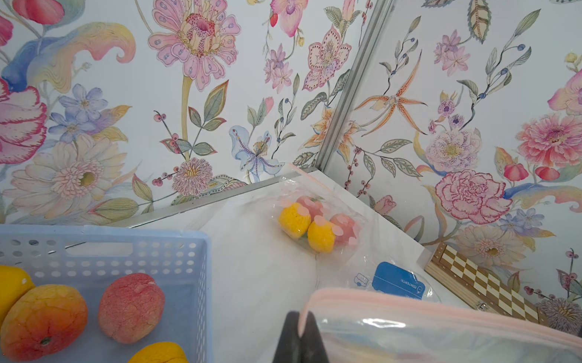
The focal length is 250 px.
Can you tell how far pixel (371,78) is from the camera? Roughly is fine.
74 cm
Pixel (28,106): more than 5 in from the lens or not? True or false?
True
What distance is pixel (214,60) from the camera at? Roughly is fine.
45 cm
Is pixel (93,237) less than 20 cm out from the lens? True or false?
False
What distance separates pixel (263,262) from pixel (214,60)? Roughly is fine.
35 cm
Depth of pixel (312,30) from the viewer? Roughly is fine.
57 cm
